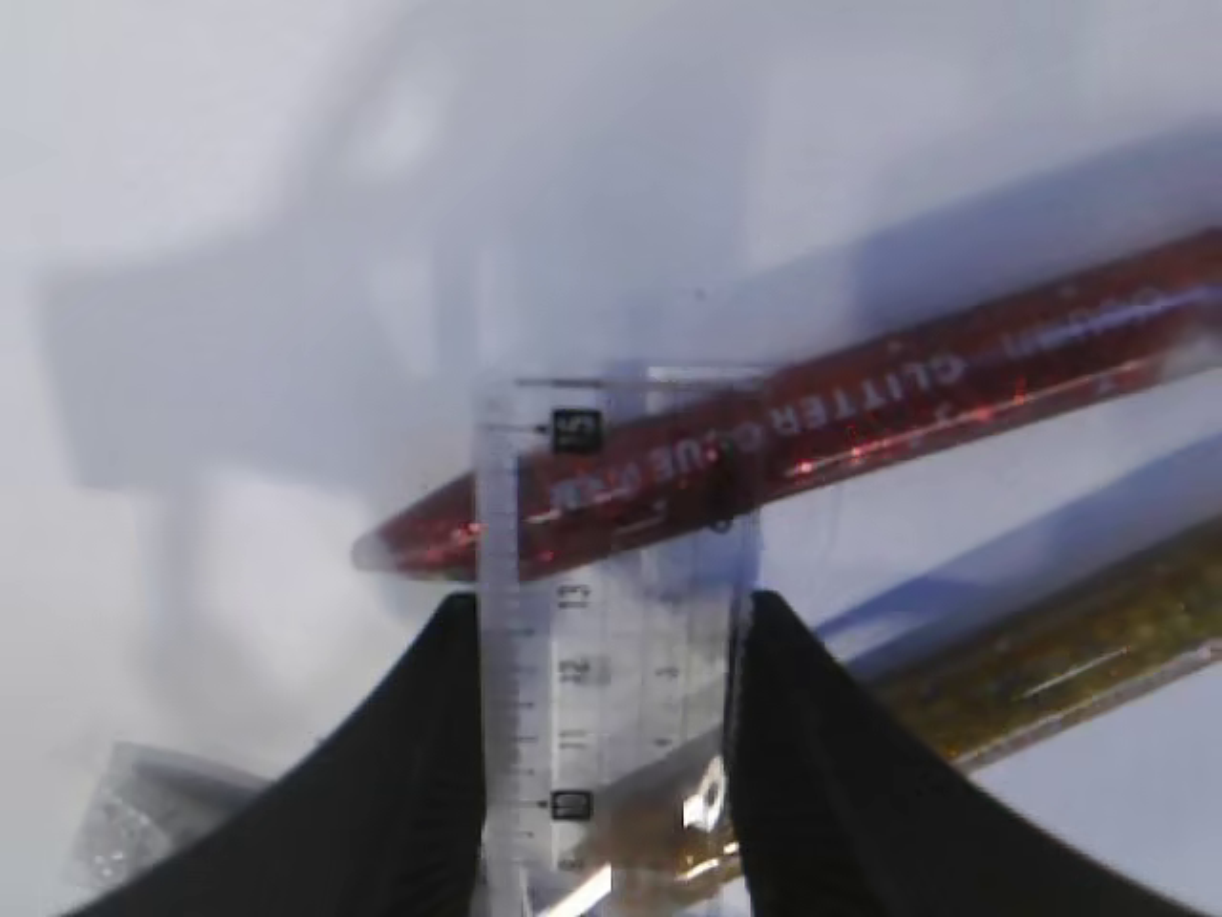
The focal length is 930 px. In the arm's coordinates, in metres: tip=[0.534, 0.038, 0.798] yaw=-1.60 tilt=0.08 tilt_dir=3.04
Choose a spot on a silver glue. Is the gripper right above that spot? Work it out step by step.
Silver glue: at (134, 824)
Going straight down, the gripper lands at: (605, 620)
Offset right in the image ~ -0.061 m
Offset up in the image ~ -0.027 m
Image right, in the arm's axes = (cos(yaw), sin(yaw)) = (cos(-1.60), sin(-1.60)) = (-0.029, -1.000)
Image up, in the arm's axes = (-sin(yaw), cos(yaw)) = (1.000, -0.029)
Move = offset right * image right + offset up * image up = -0.061 * (-0.029, -1.000) + (-0.027) * (1.000, -0.029) = (-0.025, 0.062) m
Goal = tip + move = (0.534, 0.038) + (-0.025, 0.062) = (0.509, 0.100) m
Distance to move = sqrt((-0.025)**2 + 0.062**2) = 0.067 m
Lined up (within 0.02 m)? 0.067 >= 0.02, so no
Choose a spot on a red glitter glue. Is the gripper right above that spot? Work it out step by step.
Red glitter glue: at (898, 392)
Going straight down, the gripper lands at: (605, 620)
Offset right in the image ~ 0.031 m
Offset up in the image ~ 0.036 m
Image right, in the arm's axes = (cos(yaw), sin(yaw)) = (cos(-1.60), sin(-1.60)) = (-0.029, -1.000)
Image up, in the arm's axes = (-sin(yaw), cos(yaw)) = (1.000, -0.029)
Move = offset right * image right + offset up * image up = 0.031 * (-0.029, -1.000) + 0.036 * (1.000, -0.029) = (0.035, -0.032) m
Goal = tip + move = (0.534, 0.038) + (0.035, -0.032) = (0.569, 0.006) m
Distance to move = sqrt(0.035**2 + (-0.032)**2) = 0.047 m
Lined up (within 0.02 m)? 0.047 >= 0.02, so no
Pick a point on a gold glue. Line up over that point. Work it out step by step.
Gold glue: at (1070, 660)
Going straight down, the gripper lands at: (605, 620)
Offset right in the image ~ 0.056 m
Offset up in the image ~ 0.002 m
Image right, in the arm's axes = (cos(yaw), sin(yaw)) = (cos(-1.60), sin(-1.60)) = (-0.029, -1.000)
Image up, in the arm's axes = (-sin(yaw), cos(yaw)) = (1.000, -0.029)
Move = offset right * image right + offset up * image up = 0.056 * (-0.029, -1.000) + 0.002 * (1.000, -0.029) = (0.000, -0.056) m
Goal = tip + move = (0.534, 0.038) + (0.000, -0.056) = (0.534, -0.018) m
Distance to move = sqrt(0.000**2 + (-0.056)**2) = 0.056 m
Already lined up (within 0.02 m)? 0.056 >= 0.02, so no
